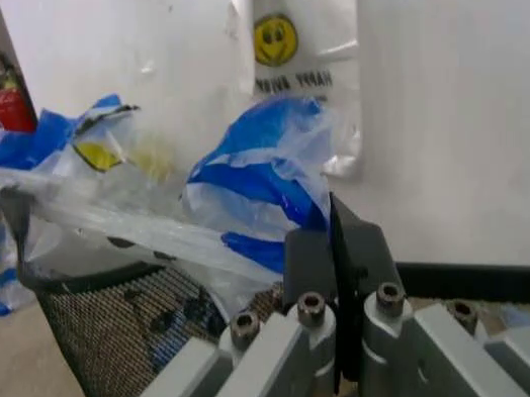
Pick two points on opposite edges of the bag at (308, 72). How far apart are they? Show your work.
Real size: about 18.7 cm
Opposite edges: (237, 75), (357, 70)
Apparent size = sqrt((357 - 237)^2 + (75 - 70)^2) = 120 px
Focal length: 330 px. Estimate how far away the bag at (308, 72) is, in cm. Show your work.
Distance from the camera = focal length * real size / apparent size = 330 * 18.7 / 120 = 51.4 cm
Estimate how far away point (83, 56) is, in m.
0.751
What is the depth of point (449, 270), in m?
0.511
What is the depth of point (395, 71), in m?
0.475
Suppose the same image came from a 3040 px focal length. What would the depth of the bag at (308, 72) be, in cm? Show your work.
Distance from the camera = focal length * real size / apparent size = 3040 * 18.7 / 120 = 473.7 cm
